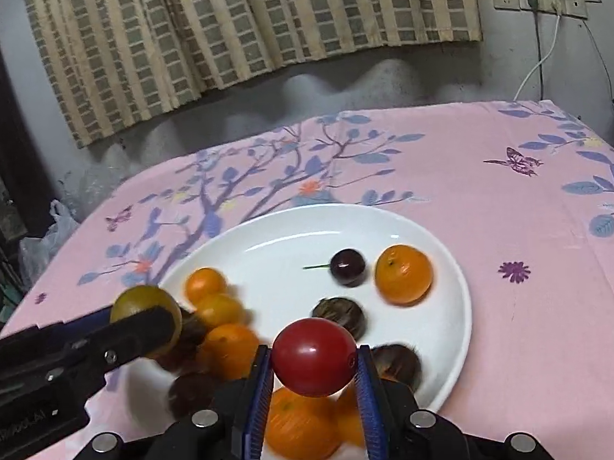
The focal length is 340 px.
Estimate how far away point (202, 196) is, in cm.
46.9
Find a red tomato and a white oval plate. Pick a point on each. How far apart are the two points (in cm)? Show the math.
Red tomato: pixel (313, 353), depth ~ 10.9 cm
White oval plate: pixel (261, 256), depth ~ 32.1 cm
Difference across the image ~ 6.4 cm
Depth difference = 32.1 - 10.9 = 21.2 cm
Straight-line distance = sqrt(difference across the image**2 + depth difference**2) = sqrt(6.4**2 + 21.2**2) = 22.1 cm
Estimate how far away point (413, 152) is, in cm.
42.2
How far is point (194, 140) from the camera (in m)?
1.081
